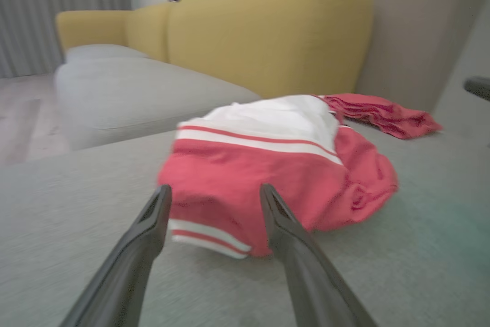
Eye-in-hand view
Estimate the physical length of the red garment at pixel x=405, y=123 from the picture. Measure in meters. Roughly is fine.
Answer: 0.20 m
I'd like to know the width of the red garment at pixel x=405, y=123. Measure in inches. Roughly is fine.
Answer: 2 in
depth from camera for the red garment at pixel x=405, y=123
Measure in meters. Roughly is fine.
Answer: 0.37 m
